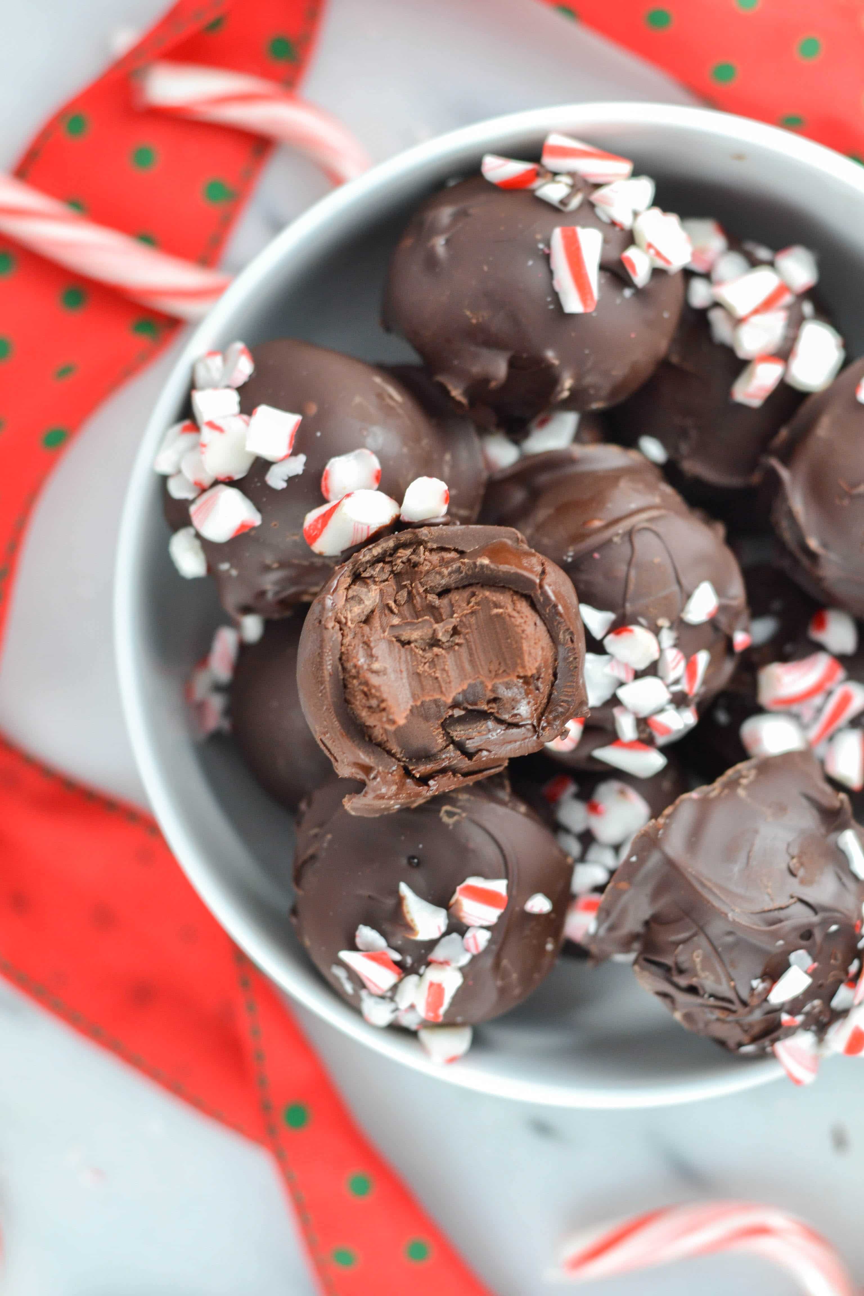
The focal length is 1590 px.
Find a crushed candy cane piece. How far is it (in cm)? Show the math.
Location: (349, 521)
Opposite edges: (305, 539), (395, 502)
Apparent size = sqrt((395 - 305)^2 + (539 - 502)^2) = 97 px
True size: about 1.0 cm
Distance = focal length * true size / apparent size = 1590 * 1.0 / 97 = 16.4 cm
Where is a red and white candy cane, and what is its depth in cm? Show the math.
Location: (253, 112)
Opposite edges: (144, 70), (369, 158)
Apparent size = sqrt((369 - 144)^2 + (158 - 70)^2) = 242 px
True size: about 3.3 cm
Distance = focal length * true size / apparent size = 1590 * 3.3 / 242 = 21.7 cm
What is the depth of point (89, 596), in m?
0.231
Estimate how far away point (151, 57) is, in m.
0.216
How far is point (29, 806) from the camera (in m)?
0.233
